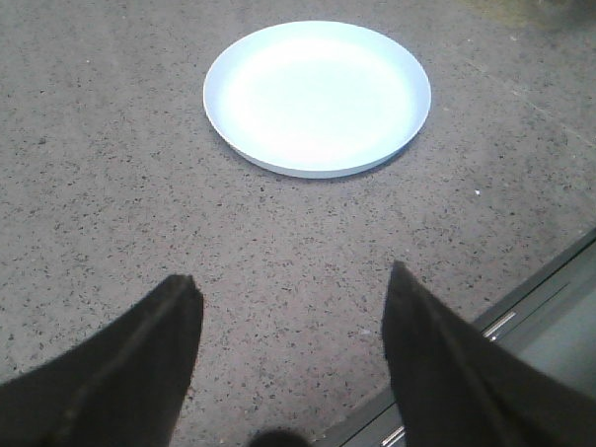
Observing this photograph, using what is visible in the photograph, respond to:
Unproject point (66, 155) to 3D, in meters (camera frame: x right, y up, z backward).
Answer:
(-0.180, 0.053, -0.375)

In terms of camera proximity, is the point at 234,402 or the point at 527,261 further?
the point at 527,261

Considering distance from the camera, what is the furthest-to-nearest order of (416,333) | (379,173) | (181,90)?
(181,90) > (379,173) > (416,333)

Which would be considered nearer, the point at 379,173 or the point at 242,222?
the point at 242,222

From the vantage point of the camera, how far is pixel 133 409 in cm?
8.5

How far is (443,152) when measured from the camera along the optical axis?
0.369 m

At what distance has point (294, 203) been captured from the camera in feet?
1.125

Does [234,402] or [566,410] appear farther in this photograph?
[234,402]

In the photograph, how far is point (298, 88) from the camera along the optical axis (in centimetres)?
40.9

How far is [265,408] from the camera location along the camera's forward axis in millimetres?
266

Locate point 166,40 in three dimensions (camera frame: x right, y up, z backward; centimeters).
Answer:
(-12.7, 17.6, -45.9)

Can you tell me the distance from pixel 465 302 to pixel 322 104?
0.637 ft

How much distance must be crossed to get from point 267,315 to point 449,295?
11.2 centimetres

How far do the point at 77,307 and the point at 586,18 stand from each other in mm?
510

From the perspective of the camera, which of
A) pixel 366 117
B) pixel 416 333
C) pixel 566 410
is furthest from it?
pixel 366 117

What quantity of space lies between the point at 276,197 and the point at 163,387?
9.99 inches

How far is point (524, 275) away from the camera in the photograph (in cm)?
31.0

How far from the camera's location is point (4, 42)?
463 millimetres

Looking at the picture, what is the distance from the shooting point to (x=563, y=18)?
46.5 centimetres

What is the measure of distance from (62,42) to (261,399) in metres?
0.391

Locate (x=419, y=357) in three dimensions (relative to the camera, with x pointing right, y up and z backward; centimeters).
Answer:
(2.5, -2.7, -10.2)

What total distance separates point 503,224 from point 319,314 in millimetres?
142

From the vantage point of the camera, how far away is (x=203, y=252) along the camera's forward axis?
322 millimetres
